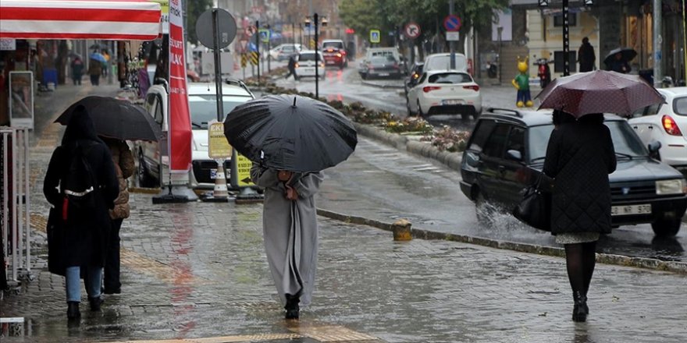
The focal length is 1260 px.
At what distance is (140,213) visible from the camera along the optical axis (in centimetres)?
1628

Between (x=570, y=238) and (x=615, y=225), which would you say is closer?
(x=570, y=238)

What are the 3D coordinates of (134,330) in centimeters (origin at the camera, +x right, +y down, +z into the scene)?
(-147, 112, 886)

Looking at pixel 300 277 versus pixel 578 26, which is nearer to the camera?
pixel 300 277

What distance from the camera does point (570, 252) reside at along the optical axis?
9156 mm

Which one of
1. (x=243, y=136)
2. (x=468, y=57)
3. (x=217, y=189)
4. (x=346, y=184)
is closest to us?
(x=243, y=136)

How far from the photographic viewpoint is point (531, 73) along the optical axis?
65.4 meters

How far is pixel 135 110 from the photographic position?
33.9 ft

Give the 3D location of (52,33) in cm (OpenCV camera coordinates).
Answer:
(-203, -97, 879)

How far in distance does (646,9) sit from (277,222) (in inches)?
1456

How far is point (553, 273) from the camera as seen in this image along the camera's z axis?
1148cm

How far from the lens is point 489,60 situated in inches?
2653

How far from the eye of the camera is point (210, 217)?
16.0 meters

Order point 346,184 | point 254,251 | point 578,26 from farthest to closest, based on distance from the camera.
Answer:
point 578,26 > point 346,184 > point 254,251

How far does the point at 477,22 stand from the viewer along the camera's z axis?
5812cm

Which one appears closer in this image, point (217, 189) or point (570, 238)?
point (570, 238)

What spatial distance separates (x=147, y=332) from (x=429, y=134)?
822 inches

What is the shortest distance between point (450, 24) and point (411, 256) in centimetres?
3174

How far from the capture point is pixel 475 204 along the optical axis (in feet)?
56.0

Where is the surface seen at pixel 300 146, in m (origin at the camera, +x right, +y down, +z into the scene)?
(-0.31, -0.17, 8.92)

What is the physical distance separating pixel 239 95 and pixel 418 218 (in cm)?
591

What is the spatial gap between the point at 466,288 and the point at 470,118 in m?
27.1

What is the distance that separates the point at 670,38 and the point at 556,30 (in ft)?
70.3
